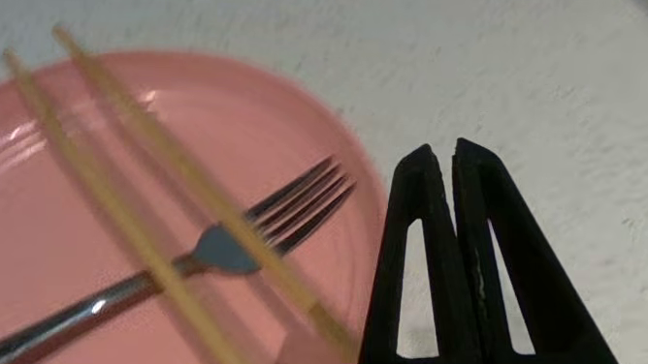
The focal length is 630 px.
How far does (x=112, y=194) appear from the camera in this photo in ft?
0.91

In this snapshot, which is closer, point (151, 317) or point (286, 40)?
point (151, 317)

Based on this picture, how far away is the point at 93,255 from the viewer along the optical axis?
0.874 ft

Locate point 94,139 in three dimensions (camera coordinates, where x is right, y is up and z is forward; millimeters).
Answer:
(-103, 19, 298)

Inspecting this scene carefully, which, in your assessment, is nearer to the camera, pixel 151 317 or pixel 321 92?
pixel 151 317

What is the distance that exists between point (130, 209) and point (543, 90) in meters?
0.22

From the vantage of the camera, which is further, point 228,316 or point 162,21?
point 162,21

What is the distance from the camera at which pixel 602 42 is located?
1.200ft

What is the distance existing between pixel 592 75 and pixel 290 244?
20.6 centimetres

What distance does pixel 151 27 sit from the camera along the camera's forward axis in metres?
0.37

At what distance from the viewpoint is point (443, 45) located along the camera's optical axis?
36.3cm

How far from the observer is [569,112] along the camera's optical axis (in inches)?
13.09

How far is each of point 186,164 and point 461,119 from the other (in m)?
0.14

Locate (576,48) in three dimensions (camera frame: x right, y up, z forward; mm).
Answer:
(150, 80, 362)

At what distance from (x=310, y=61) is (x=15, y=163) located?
15.4cm

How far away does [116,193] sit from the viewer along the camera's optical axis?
0.28 meters

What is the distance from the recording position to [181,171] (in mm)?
286

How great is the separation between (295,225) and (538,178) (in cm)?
12.5

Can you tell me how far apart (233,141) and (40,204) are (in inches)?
3.29

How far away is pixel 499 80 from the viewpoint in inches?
13.64

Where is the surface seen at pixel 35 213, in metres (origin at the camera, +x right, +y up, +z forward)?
(-0.118, -0.013, 0.276)
